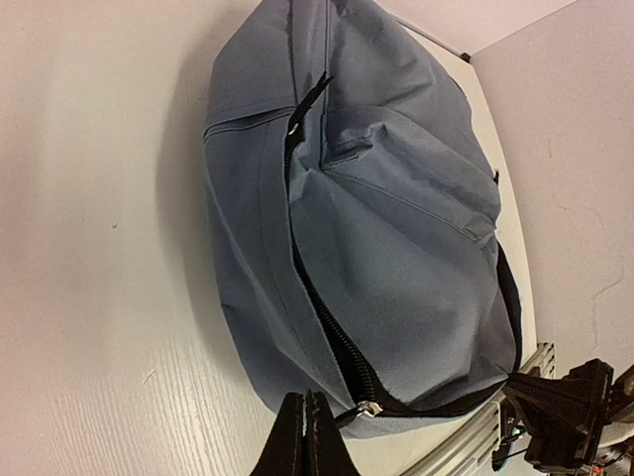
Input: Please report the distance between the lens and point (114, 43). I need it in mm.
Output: 250 mm
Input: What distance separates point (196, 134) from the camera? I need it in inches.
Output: 11 in
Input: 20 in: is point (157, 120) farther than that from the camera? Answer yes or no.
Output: no
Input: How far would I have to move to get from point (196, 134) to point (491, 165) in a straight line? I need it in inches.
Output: 23 in
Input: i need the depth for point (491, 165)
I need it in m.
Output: 0.62 m
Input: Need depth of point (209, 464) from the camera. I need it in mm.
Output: 229 mm
